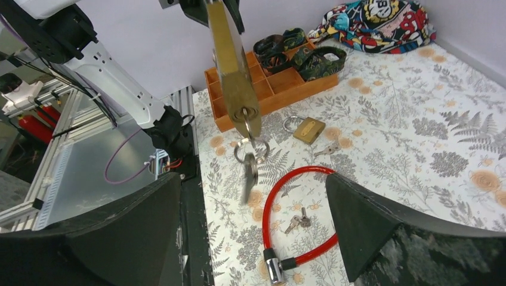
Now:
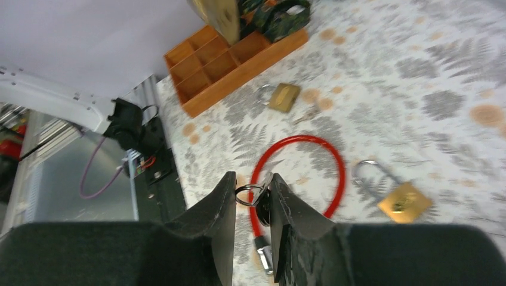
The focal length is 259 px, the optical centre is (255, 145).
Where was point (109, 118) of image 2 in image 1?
[155, 122]
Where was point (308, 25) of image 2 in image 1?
[340, 71]
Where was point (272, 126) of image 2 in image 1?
[294, 153]
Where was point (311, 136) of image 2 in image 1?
[329, 169]
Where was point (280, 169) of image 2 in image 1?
[296, 192]
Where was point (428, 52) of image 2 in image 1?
[443, 116]
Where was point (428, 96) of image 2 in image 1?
[438, 154]
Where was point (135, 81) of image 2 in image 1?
[173, 88]
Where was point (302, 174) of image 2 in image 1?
[315, 200]
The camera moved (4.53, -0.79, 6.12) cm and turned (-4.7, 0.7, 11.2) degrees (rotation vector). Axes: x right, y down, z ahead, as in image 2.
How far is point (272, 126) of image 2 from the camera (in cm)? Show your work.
In image 1: (294, 153)
Lens distortion: small
With the camera's turn undone = (294, 153) rotated by (4.7, -0.7, -11.2) degrees = (290, 124)
Disparity in x = 290 − 272 = 18 px
Pixels from centre = 290 − 255 = 35 px
Depth = (focal length × move right − pixels from centre × move ahead) / disparity = (259 × 4.53 − 35 × 6.12) / 18 = (1173.27 − 214.2) / 18 = 959.07 / 18 = 53.3 cm
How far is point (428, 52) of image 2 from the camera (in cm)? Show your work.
In image 1: (443, 116)
Lens distortion: small
With the camera's turn undone = (443, 116) rotated by (4.7, -0.7, -11.2) degrees = (430, 58)
Disparity in y = 58 − 52 = 6 px, too small to triangulate
Depth by eye ≈ 48.1 cm
